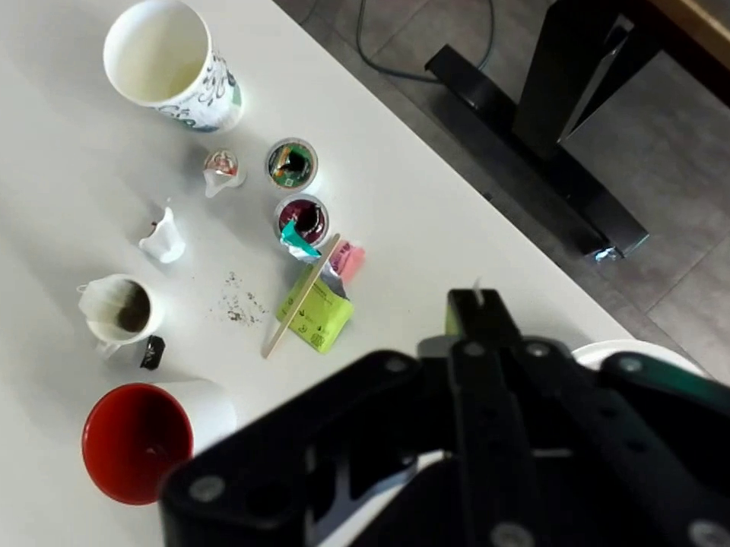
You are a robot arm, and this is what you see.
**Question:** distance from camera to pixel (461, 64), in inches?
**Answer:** 50.0 in.

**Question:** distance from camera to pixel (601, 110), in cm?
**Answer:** 134.4 cm.

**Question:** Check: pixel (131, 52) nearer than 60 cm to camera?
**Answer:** Yes.

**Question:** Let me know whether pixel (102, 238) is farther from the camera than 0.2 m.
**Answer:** Yes.

